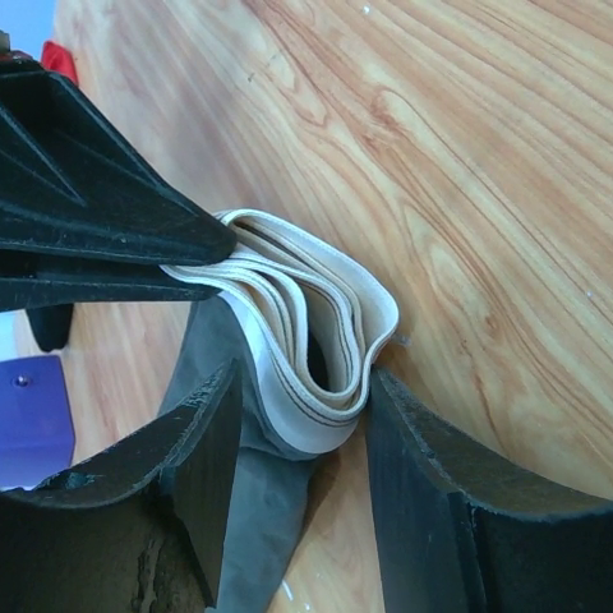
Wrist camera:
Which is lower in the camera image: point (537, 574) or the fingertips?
point (537, 574)
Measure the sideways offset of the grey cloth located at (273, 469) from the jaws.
10 millimetres to the left
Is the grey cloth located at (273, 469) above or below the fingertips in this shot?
below
